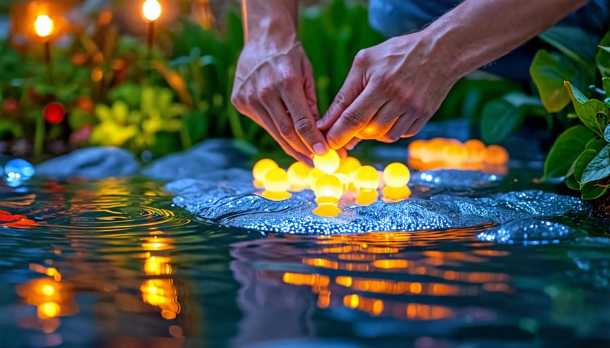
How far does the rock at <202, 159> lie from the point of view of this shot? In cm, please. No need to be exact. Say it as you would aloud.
one hundred fifty-one centimetres
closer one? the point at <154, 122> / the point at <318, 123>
the point at <318, 123>
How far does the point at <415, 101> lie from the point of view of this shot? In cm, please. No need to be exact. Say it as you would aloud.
one hundred six centimetres
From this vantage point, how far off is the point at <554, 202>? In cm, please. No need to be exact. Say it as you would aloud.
one hundred eight centimetres
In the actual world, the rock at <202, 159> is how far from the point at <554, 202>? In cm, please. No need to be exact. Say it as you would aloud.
sixty-two centimetres
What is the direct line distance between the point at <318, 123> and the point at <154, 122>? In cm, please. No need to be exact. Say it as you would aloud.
sixty-six centimetres
